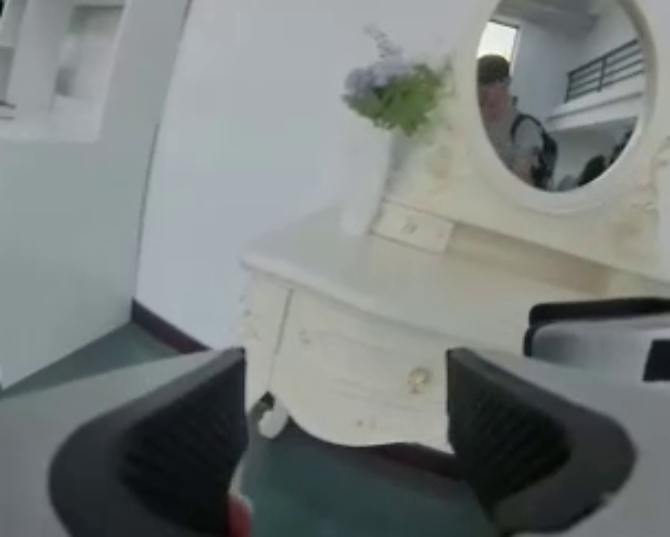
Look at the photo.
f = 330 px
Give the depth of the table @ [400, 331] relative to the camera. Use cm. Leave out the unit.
42.5
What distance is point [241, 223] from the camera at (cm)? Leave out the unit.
104.6
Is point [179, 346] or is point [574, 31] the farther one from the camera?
point [179, 346]
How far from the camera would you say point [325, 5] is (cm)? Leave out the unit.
75.4
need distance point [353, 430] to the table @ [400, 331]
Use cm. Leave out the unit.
18.0
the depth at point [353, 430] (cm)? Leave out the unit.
48.8
